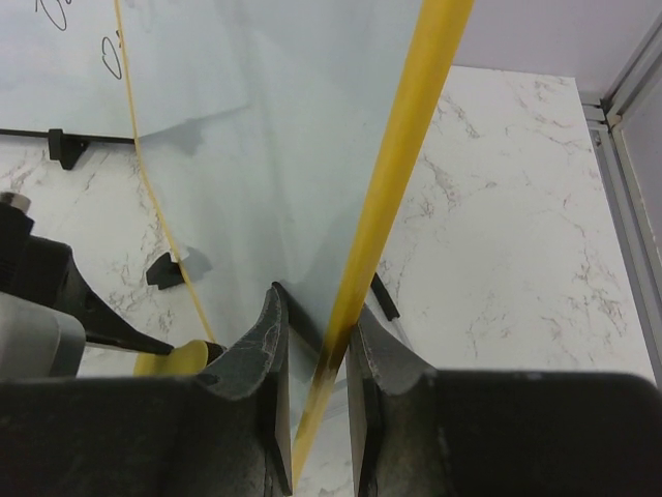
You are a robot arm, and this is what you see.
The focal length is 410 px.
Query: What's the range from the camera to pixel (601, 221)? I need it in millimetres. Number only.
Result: 379
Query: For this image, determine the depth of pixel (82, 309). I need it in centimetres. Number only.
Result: 15.2
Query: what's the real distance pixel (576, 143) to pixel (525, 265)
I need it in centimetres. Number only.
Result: 18.1
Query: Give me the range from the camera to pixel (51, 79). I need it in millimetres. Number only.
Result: 398
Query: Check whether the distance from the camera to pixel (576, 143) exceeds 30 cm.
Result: yes
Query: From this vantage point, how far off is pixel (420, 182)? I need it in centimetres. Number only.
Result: 40.4
